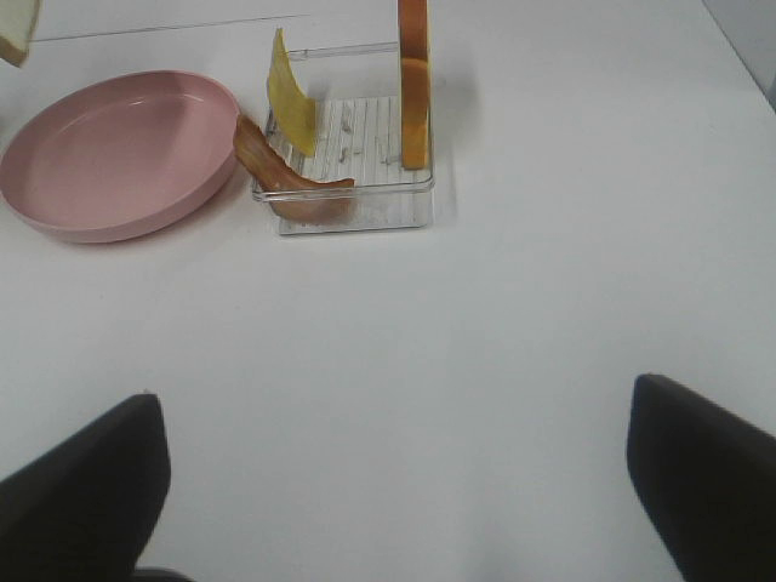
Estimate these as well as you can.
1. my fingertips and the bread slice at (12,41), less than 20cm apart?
No.
